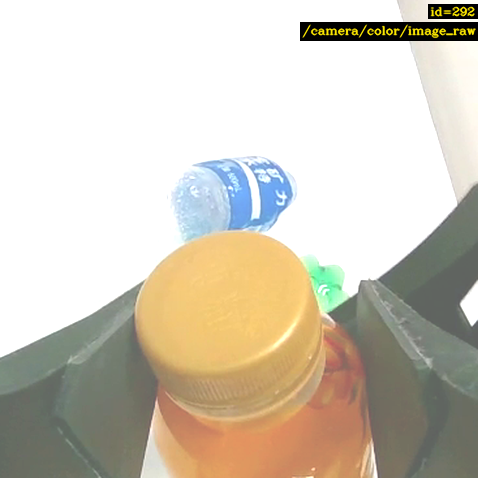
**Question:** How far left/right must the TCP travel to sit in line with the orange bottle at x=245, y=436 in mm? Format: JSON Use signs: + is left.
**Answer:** {"left_mm": 3}

